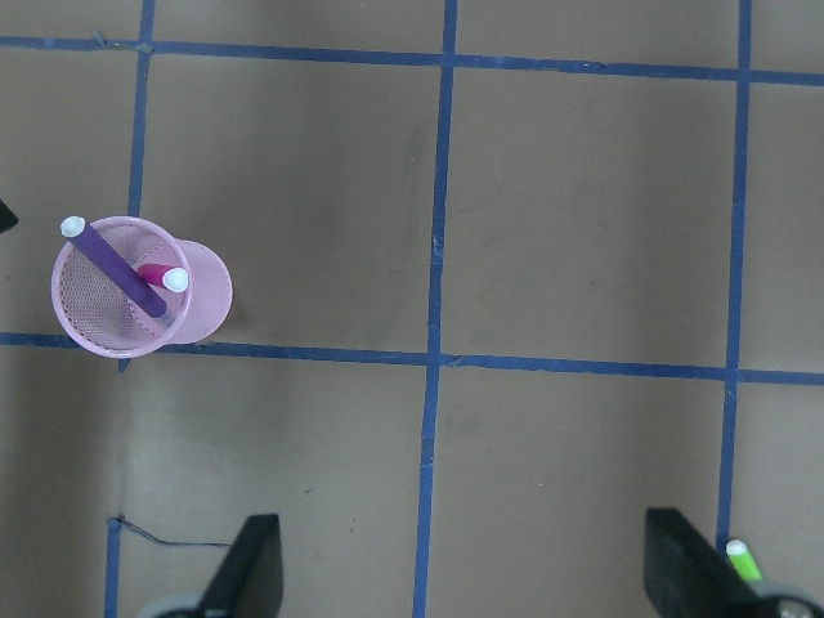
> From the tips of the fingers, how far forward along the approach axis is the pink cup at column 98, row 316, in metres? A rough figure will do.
Roughly 0.26 metres.
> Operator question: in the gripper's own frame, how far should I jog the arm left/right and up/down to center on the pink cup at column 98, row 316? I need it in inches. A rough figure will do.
Shift 9 inches left and 1 inch up.
